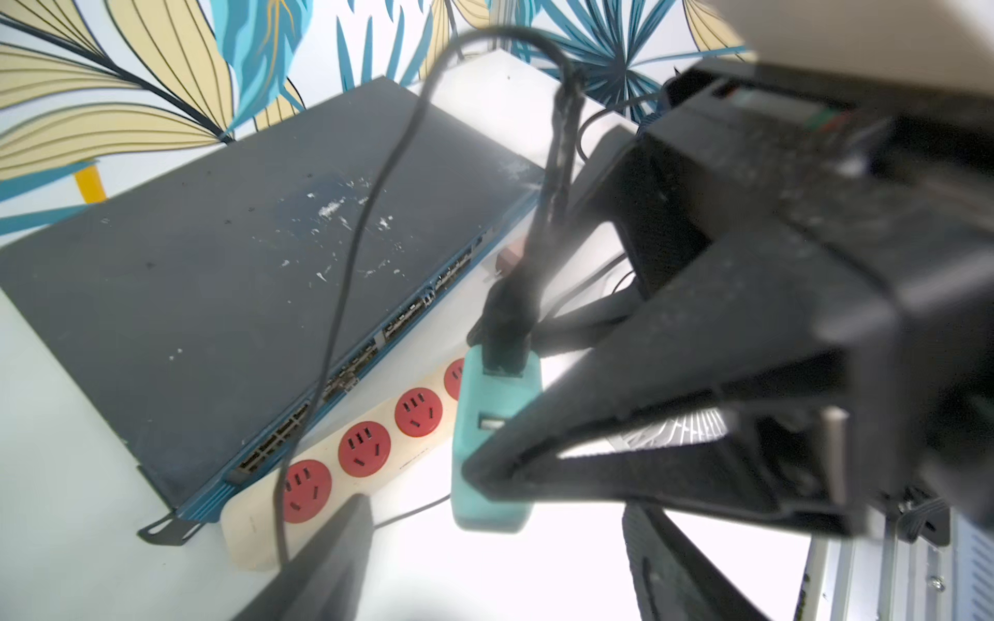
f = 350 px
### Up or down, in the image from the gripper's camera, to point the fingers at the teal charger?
Up in the wrist-cam view.

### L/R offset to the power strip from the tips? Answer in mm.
103 millimeters to the left or so.

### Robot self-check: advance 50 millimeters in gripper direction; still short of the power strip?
Yes

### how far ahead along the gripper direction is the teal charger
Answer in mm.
17 millimeters.

